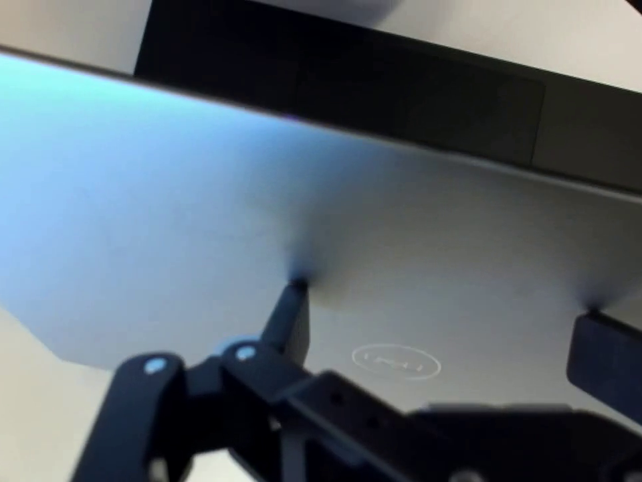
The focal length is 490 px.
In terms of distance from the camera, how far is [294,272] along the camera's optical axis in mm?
149

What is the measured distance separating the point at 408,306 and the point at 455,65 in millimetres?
210

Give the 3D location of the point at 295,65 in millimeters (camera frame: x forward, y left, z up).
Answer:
(307, 15, 109)

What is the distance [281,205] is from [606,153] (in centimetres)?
26.7

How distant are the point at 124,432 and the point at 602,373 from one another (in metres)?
0.122

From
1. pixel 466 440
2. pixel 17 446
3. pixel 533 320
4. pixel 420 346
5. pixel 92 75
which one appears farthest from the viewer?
pixel 17 446

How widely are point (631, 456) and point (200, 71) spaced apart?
297 mm

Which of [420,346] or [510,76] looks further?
[510,76]

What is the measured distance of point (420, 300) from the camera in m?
0.150

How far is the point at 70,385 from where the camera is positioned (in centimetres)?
30.1

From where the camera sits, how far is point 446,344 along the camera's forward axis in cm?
16.8

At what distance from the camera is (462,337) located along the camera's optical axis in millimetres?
164

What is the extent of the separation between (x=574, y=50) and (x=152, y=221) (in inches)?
11.82

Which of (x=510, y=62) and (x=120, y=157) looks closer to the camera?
(x=120, y=157)

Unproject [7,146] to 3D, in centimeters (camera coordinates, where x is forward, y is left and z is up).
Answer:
(12.5, 7.7, 2.3)

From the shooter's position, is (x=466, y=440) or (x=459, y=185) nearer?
(x=466, y=440)

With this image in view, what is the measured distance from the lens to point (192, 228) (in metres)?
0.140

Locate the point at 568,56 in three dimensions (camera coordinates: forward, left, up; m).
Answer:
(0.314, -0.162, 0.121)

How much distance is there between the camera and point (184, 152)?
4.63 inches

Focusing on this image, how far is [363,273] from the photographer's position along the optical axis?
0.144 metres

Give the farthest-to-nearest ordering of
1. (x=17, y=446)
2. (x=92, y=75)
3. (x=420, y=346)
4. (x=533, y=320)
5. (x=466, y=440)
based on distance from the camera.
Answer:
(x=17, y=446) → (x=420, y=346) → (x=533, y=320) → (x=92, y=75) → (x=466, y=440)

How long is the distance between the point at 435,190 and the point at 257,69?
225mm

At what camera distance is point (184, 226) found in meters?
0.140
